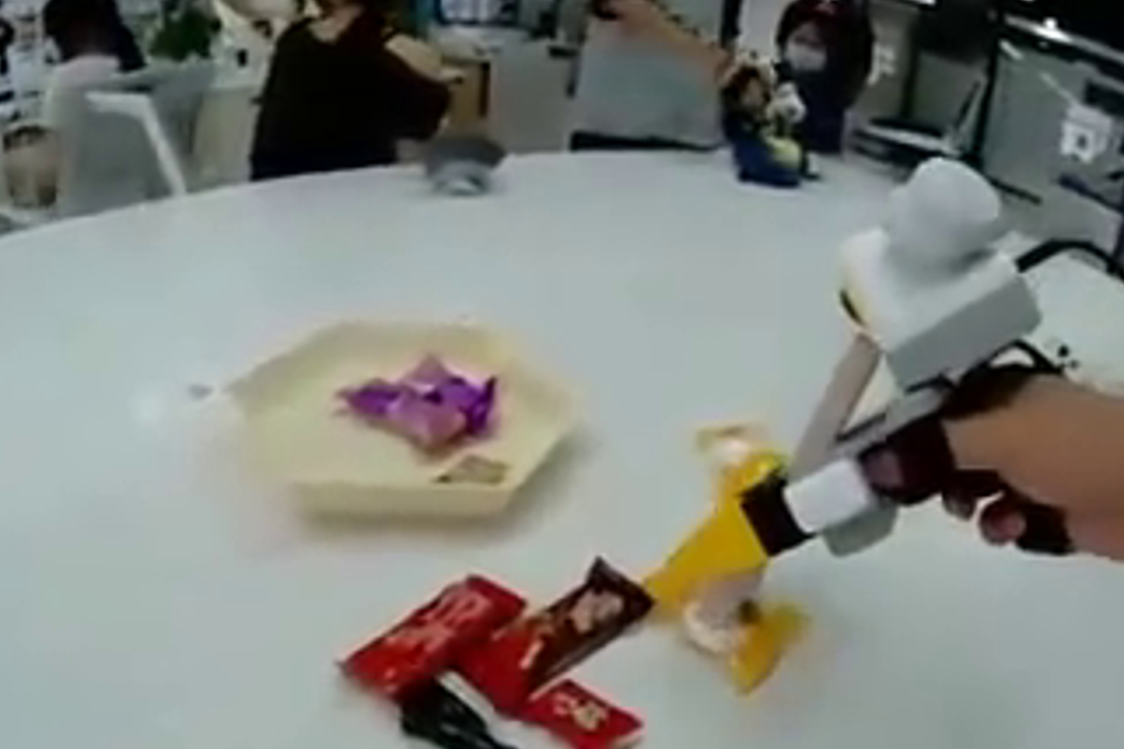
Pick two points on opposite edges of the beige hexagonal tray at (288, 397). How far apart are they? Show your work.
Physical span ≈ 20.4 cm
Opposite edges: (243, 420), (576, 420)
Span in pixels = 576 - 243 = 333 px
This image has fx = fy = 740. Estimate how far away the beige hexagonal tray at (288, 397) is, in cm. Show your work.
Depth = focal length · physical span / span in pixels = 740 · 20.4 / 333 = 45.3 cm
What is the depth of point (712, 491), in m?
0.436
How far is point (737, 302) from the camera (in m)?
0.718
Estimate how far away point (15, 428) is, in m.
0.429
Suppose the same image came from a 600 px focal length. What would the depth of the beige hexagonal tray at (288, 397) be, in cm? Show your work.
Depth = focal length · physical span / span in pixels = 600 · 20.4 / 333 = 36.8 cm
